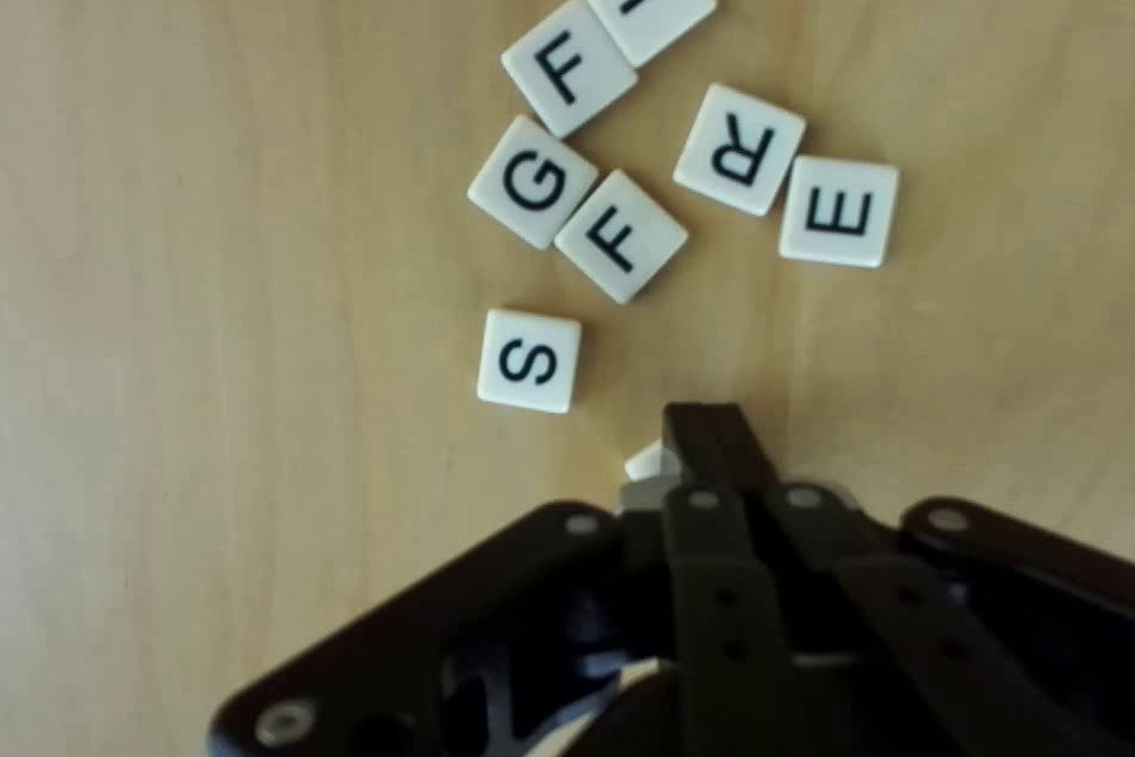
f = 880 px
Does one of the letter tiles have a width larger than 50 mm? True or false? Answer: False
